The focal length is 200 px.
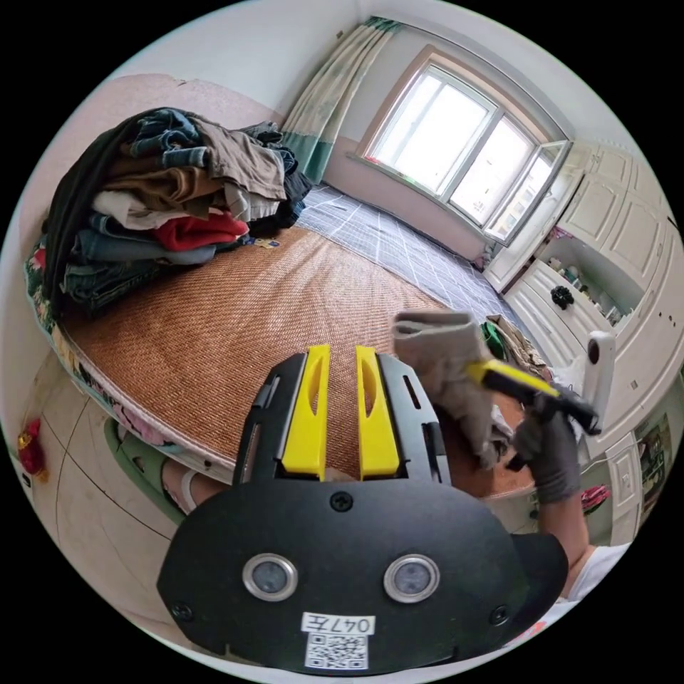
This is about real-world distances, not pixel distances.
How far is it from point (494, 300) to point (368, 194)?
145.79 inches

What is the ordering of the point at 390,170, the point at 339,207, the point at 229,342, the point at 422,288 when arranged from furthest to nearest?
the point at 390,170, the point at 339,207, the point at 422,288, the point at 229,342

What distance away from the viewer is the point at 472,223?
13.298 ft

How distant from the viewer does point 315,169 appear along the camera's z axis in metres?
3.248

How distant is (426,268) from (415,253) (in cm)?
48.8

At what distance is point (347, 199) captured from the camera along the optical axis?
143.76 inches

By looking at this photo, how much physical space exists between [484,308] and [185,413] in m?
3.499

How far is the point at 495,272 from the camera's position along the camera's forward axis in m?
3.873

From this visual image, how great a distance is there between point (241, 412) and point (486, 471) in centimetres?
108.6

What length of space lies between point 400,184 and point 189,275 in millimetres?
4990

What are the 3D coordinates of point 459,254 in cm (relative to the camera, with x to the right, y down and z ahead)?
(307.0, -247.7, 452.0)

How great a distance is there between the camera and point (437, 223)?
4115 millimetres

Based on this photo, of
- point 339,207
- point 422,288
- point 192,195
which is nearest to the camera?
point 192,195

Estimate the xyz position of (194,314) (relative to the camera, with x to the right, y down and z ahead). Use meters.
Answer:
(-0.515, -0.109, 0.565)

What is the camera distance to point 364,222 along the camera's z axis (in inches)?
105.20

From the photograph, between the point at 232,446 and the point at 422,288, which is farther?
the point at 422,288

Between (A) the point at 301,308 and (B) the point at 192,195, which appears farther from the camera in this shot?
(A) the point at 301,308

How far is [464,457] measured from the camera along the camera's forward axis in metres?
0.708

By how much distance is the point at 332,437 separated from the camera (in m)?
0.554

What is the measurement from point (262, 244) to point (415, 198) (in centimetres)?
455.3

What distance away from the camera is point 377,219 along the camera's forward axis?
3.321 meters

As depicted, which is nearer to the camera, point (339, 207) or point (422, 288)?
point (422, 288)

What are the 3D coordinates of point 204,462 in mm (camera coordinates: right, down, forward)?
(-404, 334, 433)
